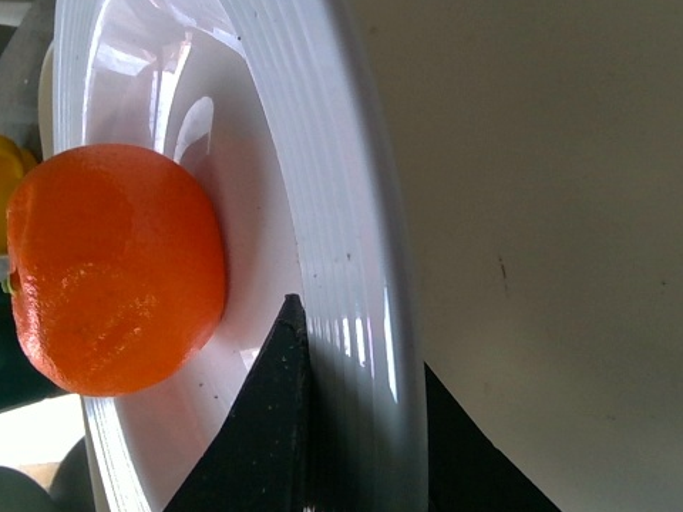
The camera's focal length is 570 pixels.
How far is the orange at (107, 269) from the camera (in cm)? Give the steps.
Physical size ~ 5.5 cm
Edge pixels: (10, 269), (224, 269)
Size in the image = 224 - 10 = 214 px
Distance = focal length * physical size / size in the image = 570 * 5.5 / 214 = 14.6 cm
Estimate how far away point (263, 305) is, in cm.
15.1
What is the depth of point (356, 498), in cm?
7.2
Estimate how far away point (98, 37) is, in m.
0.18
